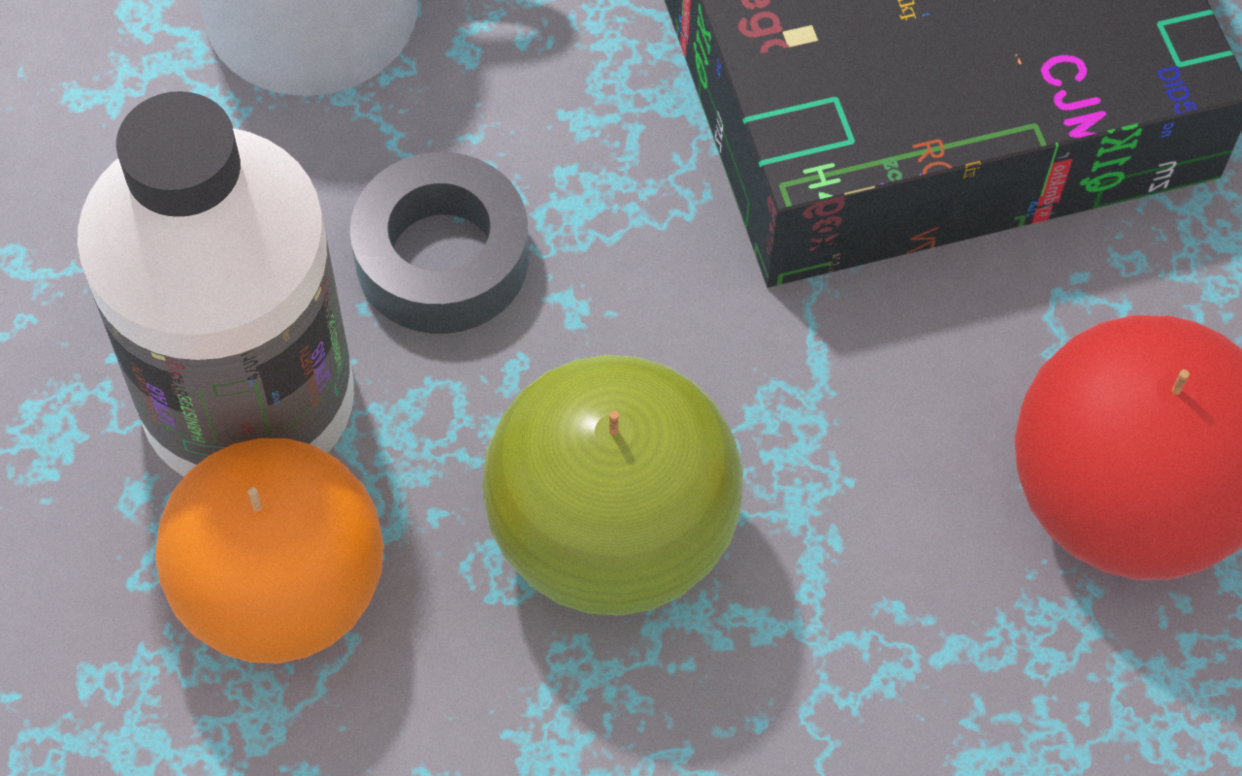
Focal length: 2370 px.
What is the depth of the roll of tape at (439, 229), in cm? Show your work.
True size ≈ 5.8 cm
Edge pixels: (439, 152), (439, 333)
Apparent size = 333 − 152 = 181 px
Distance = focal length × true size ÷ apparent size = 2370 × 5.8 ÷ 181 = 75.9 cm
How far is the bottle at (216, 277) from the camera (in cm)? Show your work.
True size ≈ 6.4 cm
Edge pixels: (95, 301), (329, 256)
Apparent size = √((329 − 95)² + (301 − 256)²) = 238 px
Distance = focal length × true size ÷ apparent size = 2370 × 6.4 ÷ 238 = 63.7 cm
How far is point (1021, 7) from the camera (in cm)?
74.3
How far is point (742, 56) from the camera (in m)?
0.733
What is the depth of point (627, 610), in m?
0.667
